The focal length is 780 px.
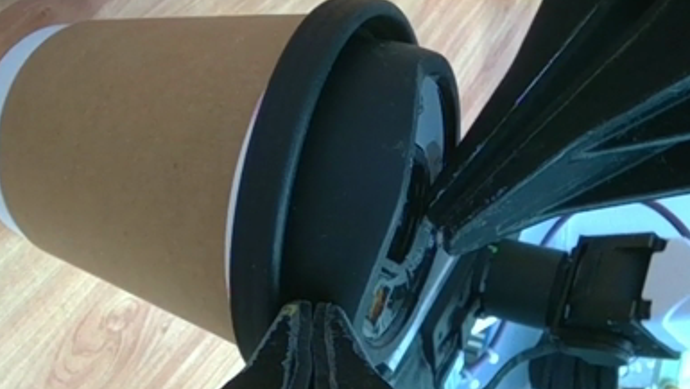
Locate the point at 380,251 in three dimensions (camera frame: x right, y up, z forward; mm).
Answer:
(6, -11, 142)

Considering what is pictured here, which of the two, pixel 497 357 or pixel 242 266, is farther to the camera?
pixel 497 357

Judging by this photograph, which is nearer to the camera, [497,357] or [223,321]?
[223,321]

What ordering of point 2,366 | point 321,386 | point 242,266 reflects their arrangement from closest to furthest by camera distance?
point 321,386 < point 242,266 < point 2,366

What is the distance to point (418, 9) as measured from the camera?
1.398 ft

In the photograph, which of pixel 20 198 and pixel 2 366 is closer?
pixel 20 198

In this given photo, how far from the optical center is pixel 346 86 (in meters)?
0.15

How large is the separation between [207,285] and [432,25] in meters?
0.33

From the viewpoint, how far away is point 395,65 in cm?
15.2

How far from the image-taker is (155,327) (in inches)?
10.71

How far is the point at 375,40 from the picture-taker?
16.3 centimetres

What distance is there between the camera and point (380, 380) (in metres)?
0.10

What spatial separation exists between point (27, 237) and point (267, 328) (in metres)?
0.10

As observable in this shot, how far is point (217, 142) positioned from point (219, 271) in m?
0.02

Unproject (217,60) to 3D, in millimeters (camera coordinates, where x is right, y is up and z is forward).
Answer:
(-26, 27, 155)

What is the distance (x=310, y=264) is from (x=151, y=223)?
0.04 m

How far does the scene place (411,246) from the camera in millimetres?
172

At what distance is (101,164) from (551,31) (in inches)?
3.85

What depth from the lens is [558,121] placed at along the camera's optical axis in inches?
6.38

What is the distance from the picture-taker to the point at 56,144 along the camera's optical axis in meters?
0.17

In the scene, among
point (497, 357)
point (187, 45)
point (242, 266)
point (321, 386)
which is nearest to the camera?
point (321, 386)

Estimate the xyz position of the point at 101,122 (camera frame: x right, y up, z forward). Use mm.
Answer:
(-52, 15, 163)

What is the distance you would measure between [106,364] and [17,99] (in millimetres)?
105
